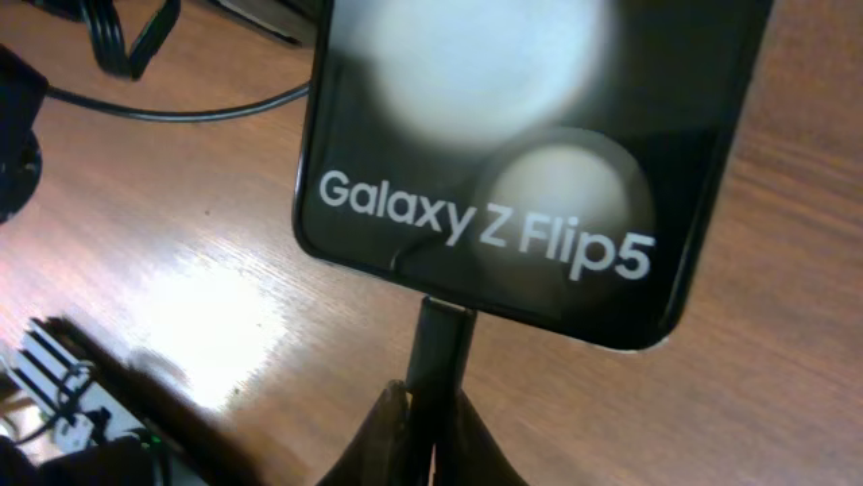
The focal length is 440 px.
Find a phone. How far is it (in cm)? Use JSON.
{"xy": [522, 122], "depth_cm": 7.2}
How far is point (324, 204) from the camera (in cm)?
8.5
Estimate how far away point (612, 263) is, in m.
0.067
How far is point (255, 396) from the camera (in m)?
0.338
